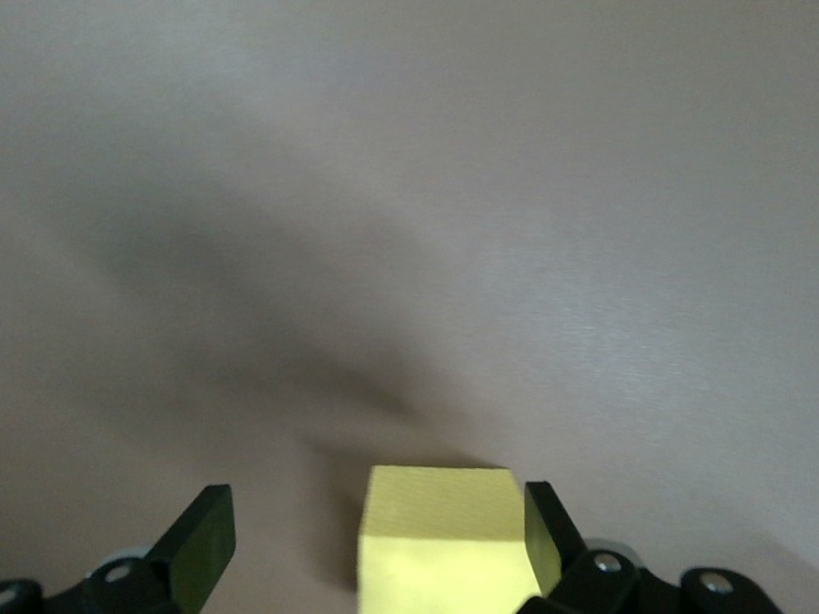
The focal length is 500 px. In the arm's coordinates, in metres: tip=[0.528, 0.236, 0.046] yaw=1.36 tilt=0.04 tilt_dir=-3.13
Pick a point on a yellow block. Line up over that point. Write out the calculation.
Yellow block: pixel (442, 550)
Going straight down, the gripper lands at: (387, 438)
Error right in the picture ~ 0.020 m
Error up in the picture ~ -0.018 m
Picture right, in the arm's axes = (cos(yaw), sin(yaw)) = (cos(1.36), sin(1.36)) = (0.209, 0.978)
Picture up, in the arm's axes = (-sin(yaw), cos(yaw)) = (-0.978, 0.209)
Move = error right * picture right + error up * picture up = 0.020 * (0.209, 0.978) + (-0.018) * (-0.978, 0.209) = (0.022, 0.016) m
Goal = tip + move = (0.528, 0.236) + (0.022, 0.016) = (0.550, 0.252) m
Distance to move = sqrt(0.022**2 + 0.016**2) = 0.027 m
Lined up already (within 0.02 m)? 0.027 >= 0.02, so no
